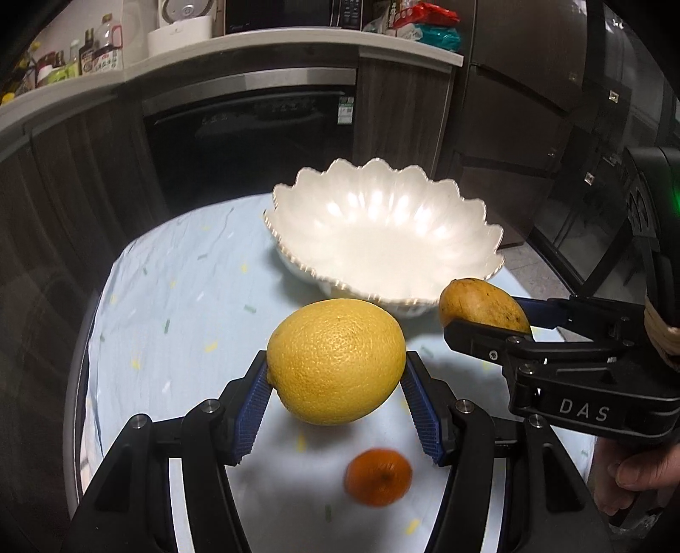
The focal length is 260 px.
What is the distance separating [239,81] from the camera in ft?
1.55

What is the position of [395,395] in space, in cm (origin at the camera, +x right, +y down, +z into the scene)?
(5.1, 9.4, 21.4)

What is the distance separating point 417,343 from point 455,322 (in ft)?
0.40

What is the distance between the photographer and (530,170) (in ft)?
2.67

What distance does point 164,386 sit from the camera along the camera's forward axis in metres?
0.20

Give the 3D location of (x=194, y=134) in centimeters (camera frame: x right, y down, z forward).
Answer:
(-38.6, -41.7, 53.7)

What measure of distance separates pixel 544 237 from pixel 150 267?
1730 mm

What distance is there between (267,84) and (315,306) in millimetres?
686

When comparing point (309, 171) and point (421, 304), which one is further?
point (309, 171)

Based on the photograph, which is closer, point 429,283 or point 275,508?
point 275,508

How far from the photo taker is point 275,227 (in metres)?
0.27

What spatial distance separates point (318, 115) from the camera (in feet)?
2.02

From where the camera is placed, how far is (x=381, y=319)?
10.6cm

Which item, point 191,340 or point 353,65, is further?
point 353,65

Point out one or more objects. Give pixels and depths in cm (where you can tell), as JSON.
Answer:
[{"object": "white countertop", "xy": [297, 41]}, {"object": "black oven", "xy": [254, 141], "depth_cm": 61.8}]

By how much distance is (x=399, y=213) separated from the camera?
0.39 metres

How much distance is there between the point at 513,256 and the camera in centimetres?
114.1

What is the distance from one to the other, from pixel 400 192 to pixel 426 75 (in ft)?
1.83
